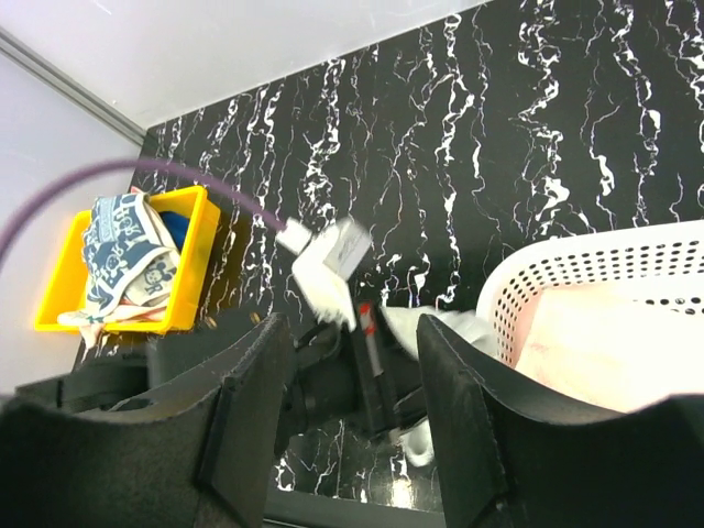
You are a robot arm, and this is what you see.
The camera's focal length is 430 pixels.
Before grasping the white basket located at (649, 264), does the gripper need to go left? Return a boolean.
false

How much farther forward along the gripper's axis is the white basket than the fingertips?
17.1 cm

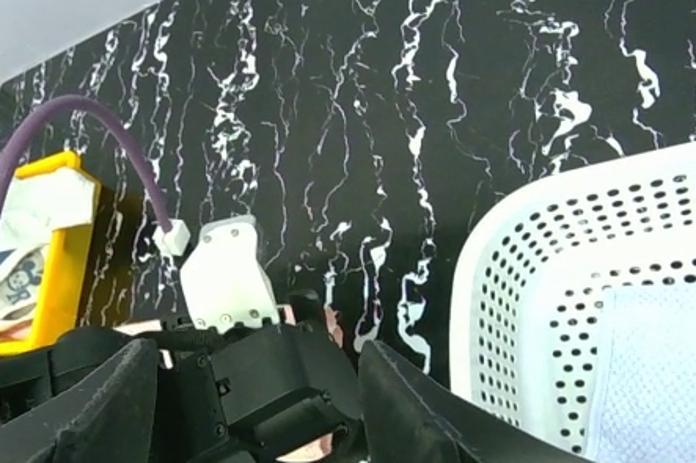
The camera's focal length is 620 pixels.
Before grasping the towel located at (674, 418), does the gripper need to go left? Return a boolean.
false

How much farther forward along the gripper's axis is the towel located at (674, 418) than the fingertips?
7.8 cm

